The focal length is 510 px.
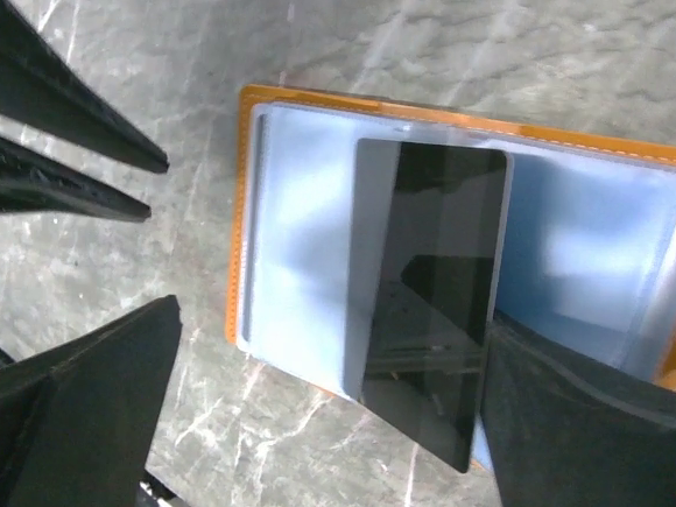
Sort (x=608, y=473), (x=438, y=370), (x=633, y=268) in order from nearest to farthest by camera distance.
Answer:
1. (x=608, y=473)
2. (x=633, y=268)
3. (x=438, y=370)

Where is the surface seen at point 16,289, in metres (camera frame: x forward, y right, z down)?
(0.326, -0.208, 0.023)

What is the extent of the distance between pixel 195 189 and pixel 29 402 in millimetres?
144

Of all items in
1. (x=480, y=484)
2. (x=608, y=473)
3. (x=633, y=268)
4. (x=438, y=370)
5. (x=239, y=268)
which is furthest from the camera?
(x=239, y=268)

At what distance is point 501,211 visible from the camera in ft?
0.397

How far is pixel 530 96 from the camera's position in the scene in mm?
134

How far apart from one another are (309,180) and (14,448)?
4.41 inches

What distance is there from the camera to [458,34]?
0.464 ft

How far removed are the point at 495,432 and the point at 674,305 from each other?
0.051 m

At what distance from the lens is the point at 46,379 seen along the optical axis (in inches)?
3.39

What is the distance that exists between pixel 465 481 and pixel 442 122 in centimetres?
11.7

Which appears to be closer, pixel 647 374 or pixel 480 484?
pixel 647 374

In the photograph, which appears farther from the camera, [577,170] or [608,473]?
[577,170]

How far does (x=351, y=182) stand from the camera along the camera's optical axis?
0.514 feet

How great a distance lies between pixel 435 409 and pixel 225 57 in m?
0.145

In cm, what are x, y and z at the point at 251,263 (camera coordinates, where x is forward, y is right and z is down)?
(18.8, -3.2, 0.4)

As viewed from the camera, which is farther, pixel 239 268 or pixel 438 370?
pixel 239 268

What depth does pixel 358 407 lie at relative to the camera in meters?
0.188

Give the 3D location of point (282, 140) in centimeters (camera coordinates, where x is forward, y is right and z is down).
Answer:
(16.9, -1.9, -3.8)

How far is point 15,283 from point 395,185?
11.45 inches

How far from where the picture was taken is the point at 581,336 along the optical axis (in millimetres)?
128

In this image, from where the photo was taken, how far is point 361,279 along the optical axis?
0.519ft

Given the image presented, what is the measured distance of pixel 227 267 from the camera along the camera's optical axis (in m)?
0.212
